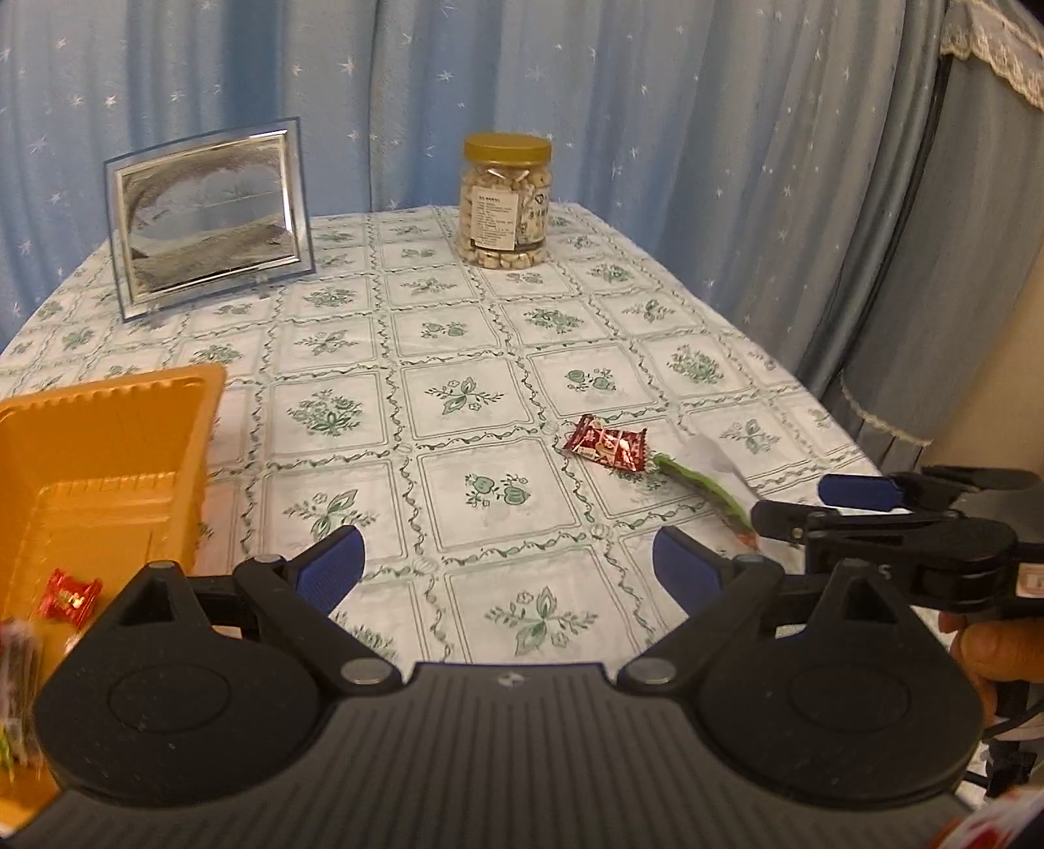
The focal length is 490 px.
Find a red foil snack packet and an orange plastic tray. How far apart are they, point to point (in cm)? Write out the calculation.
Red foil snack packet: at (618, 449), depth ≈ 30.8 cm
Orange plastic tray: at (103, 467), depth ≈ 24.7 cm
Offset in the image plane ≈ 34.9 cm
Depth offset = 30.8 - 24.7 = 6.1 cm
Straight-line distance = √(offset in the image plane² + depth offset²) = √(34.9² + 6.1²) = 35.4 cm
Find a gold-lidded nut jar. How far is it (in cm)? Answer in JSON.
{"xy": [506, 181], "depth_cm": 45.9}
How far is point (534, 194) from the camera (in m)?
0.47
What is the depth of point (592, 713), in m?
0.05
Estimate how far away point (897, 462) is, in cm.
105.0
